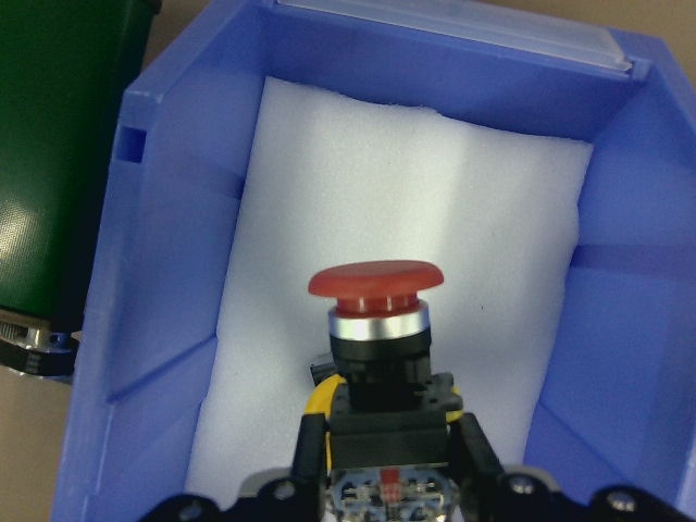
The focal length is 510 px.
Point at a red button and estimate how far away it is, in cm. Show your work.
Position in the image: (375, 281)
Edge pixels: (310, 291), (436, 285)
Apparent span = sqrt((436 - 310)^2 + (291 - 285)^2) = 126 px
Actual span: about 3.8 cm
Depth = focal length * actual span / apparent span = 510 * 3.8 / 126 = 15.4 cm
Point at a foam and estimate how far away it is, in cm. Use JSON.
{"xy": [511, 250], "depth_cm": 24.4}
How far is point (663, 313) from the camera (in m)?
0.169
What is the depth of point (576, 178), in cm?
24.2
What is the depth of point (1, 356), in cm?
21.8
